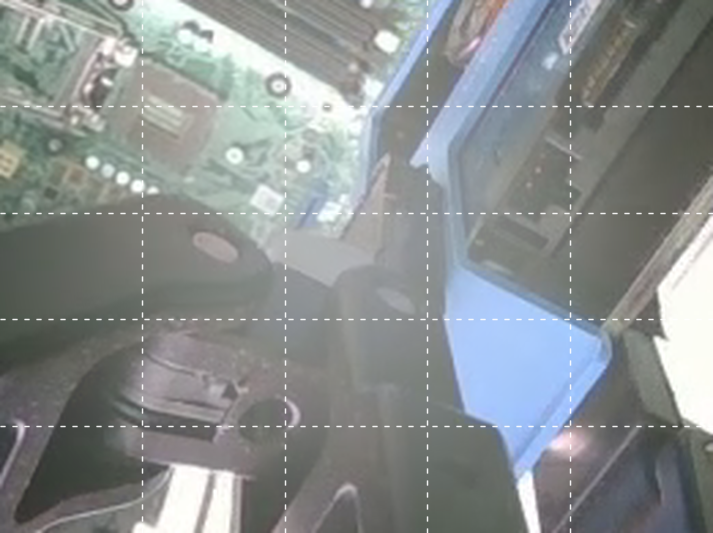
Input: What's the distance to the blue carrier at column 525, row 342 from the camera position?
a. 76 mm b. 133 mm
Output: b
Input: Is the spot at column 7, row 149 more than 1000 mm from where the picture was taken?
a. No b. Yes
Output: a
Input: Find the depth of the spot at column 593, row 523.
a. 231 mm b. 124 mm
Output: b
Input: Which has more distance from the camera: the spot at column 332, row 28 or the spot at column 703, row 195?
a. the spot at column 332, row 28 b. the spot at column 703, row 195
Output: a
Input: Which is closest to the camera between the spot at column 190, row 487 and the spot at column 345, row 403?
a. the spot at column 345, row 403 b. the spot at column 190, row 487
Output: a
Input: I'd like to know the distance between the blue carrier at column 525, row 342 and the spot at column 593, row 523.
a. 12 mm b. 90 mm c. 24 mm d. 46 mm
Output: c
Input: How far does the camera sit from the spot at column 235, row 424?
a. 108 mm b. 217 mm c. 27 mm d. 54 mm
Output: a
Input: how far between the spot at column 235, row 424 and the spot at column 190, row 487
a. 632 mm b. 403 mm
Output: b
